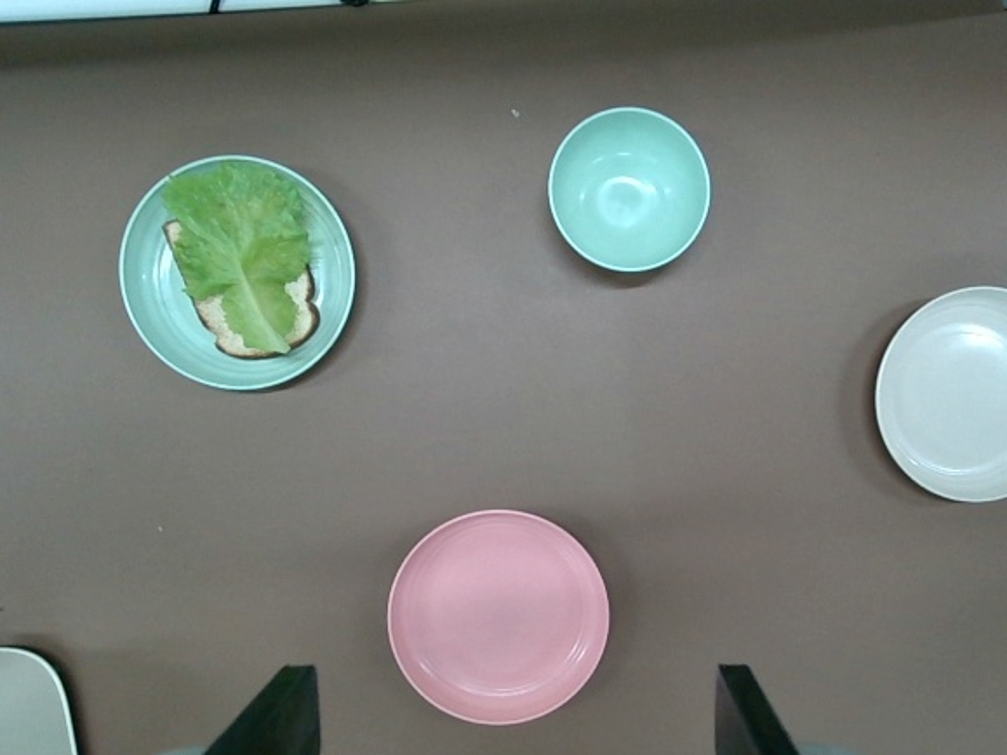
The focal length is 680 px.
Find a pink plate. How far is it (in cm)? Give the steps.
Pixel: (501, 614)
Endpoints: (386, 617), (609, 617)
Size in the image = 609 - 386 = 223 px
Actual size ≈ 19.9 cm
Depth = focal length × actual size / size in the image = 680 × 19.9 / 223 = 60.7 cm
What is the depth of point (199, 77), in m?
0.587
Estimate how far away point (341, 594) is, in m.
0.621
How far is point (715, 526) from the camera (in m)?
0.629
